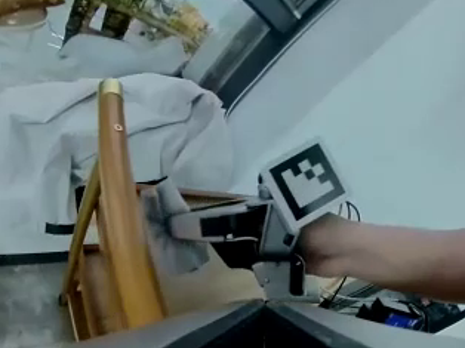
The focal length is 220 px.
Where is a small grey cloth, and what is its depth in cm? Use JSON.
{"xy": [174, 256], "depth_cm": 23.5}
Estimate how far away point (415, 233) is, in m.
0.190
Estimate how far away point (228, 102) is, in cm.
79.0
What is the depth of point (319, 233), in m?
0.203
